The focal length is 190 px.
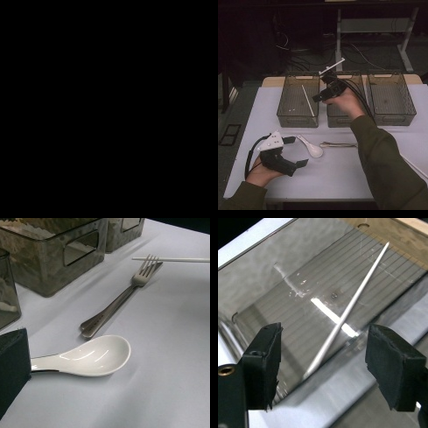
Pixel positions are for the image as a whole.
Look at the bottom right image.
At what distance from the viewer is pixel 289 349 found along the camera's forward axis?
231mm

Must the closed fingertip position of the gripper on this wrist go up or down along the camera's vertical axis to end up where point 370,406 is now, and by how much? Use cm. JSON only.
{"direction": "down", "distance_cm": 7.9}

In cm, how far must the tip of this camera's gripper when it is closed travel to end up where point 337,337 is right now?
12.0

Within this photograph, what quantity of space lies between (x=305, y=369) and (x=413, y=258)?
206mm

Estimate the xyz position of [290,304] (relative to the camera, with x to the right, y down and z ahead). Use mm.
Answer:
(-46, -26, 260)

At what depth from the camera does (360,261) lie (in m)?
0.277

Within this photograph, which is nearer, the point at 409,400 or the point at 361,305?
the point at 409,400

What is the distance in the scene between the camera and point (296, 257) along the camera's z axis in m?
0.268

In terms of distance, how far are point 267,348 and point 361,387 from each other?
0.519 feet

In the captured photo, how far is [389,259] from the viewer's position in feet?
0.894

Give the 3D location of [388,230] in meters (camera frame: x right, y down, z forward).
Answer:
(0.092, -0.132, 0.280)

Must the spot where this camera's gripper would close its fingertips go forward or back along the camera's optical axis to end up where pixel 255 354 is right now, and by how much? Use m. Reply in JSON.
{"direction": "back", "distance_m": 0.046}

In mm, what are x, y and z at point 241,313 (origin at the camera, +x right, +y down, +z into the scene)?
(-117, -13, 262)

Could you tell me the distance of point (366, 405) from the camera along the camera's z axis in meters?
0.199

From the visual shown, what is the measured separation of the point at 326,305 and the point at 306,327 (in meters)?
0.040

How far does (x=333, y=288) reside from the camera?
0.262 m

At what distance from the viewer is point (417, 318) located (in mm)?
232

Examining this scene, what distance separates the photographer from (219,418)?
45 mm

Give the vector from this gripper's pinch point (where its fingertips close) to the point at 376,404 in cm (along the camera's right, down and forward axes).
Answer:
(5.6, 7.7, 8.6)

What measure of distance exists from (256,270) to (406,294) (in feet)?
0.572

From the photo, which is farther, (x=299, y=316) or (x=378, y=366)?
(x=299, y=316)

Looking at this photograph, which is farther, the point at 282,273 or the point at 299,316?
the point at 282,273

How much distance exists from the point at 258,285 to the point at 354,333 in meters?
0.144

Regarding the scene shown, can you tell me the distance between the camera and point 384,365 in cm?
8.5

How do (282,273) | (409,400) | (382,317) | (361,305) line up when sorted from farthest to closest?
(282,273) > (361,305) > (382,317) > (409,400)

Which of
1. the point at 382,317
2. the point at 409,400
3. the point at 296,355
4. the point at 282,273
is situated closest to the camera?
the point at 409,400

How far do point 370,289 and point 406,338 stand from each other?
76mm
